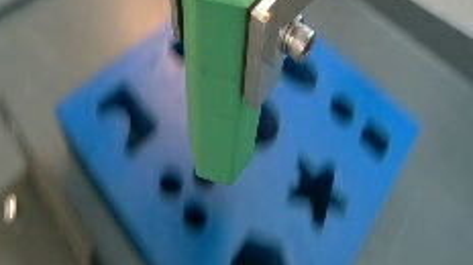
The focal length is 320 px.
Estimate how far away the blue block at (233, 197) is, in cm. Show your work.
Real size ≈ 23.7 cm
Endpoints: (145, 257), (384, 97)
Apparent size = sqrt((384 - 145)^2 + (257 - 97)^2) = 288 px
Distance from the camera = focal length * real size / apparent size = 320 * 23.7 / 288 = 26.3 cm
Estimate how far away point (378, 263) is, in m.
0.276
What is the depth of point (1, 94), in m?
0.327
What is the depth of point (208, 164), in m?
0.176
